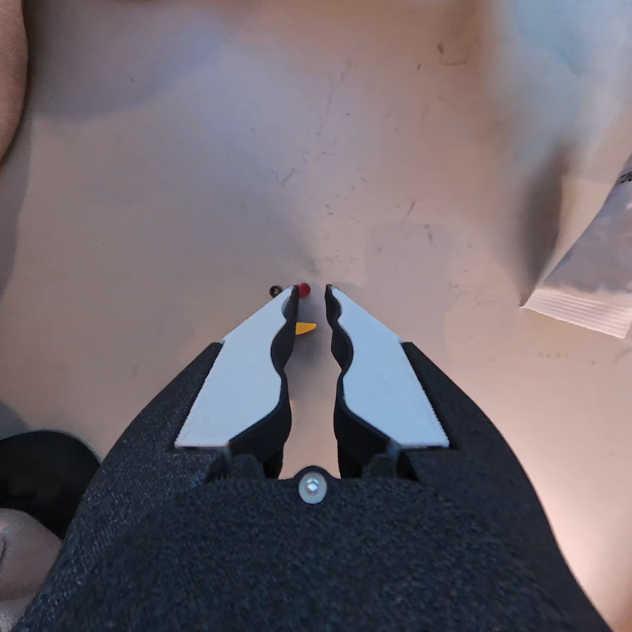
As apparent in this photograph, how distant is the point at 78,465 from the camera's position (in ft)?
0.54

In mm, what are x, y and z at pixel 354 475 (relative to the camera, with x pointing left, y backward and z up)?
(-24, -165, -99)

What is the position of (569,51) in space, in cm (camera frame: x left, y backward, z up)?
(-14.7, -15.4, 15.3)

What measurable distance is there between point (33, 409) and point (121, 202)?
5.83 inches

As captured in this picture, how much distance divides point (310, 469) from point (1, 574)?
162mm

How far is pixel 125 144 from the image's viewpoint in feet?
0.55

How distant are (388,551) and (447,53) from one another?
0.771 ft

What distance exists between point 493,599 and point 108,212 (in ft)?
0.76

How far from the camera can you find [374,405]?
7.2 centimetres

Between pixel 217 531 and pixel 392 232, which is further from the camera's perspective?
pixel 392 232

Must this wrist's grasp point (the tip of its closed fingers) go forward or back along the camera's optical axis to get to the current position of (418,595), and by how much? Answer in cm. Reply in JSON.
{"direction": "back", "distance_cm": 11.3}

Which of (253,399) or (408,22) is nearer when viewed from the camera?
(253,399)

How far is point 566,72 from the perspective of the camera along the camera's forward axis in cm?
15.4

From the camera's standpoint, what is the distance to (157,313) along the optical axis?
0.557 feet

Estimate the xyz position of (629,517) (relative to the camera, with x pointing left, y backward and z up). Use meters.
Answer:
(-0.188, -0.159, -0.121)

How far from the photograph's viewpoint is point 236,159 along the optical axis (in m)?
0.17

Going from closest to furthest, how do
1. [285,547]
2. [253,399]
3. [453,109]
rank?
[285,547], [253,399], [453,109]

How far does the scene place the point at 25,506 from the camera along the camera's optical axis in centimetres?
15.5

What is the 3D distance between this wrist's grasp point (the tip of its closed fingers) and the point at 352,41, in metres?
0.15

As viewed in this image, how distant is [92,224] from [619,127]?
0.32m

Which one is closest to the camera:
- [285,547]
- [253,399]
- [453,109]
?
[285,547]

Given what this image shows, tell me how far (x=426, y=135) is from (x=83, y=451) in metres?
0.29

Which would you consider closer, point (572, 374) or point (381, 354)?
point (381, 354)

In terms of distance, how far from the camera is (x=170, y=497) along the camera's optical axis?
53mm

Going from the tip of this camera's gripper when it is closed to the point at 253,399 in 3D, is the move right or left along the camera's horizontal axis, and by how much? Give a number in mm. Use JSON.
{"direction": "left", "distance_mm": 17}

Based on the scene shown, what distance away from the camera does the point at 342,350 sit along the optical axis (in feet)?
0.35

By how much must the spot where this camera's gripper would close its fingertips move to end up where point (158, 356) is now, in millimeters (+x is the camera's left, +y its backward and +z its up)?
(101, -18, -40)
